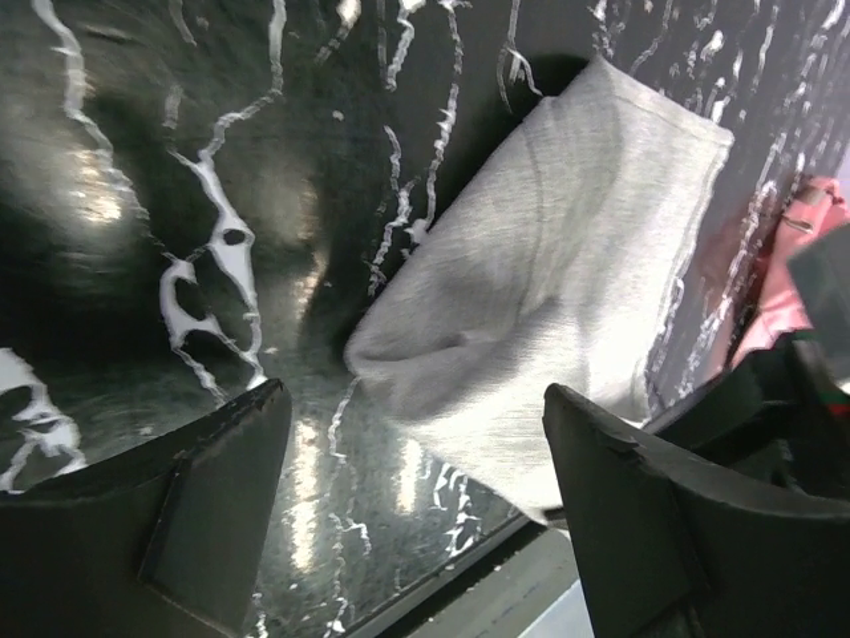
The forward distance from the fingertips along the gripper's pointing direction to the creased cloth @ column 538, row 285 is 6.8 cm.
